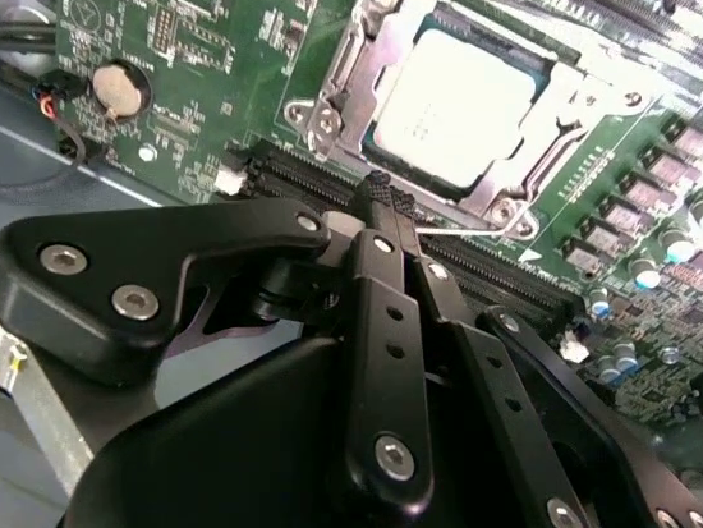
**Between the surface at (x=462, y=272) and the surface at (x=557, y=40), how far is it in mm? Number only.**
93

**Which is closer to the camera if you compare the surface at (x=665, y=225) and the surface at (x=462, y=272)?**
surface at (x=665, y=225)

**Work out whether the surface at (x=699, y=147) or the surface at (x=17, y=265) is the more distant one.**
surface at (x=699, y=147)

**In this picture, how far from the camera is the surface at (x=557, y=40) in mm? Number only.**
147

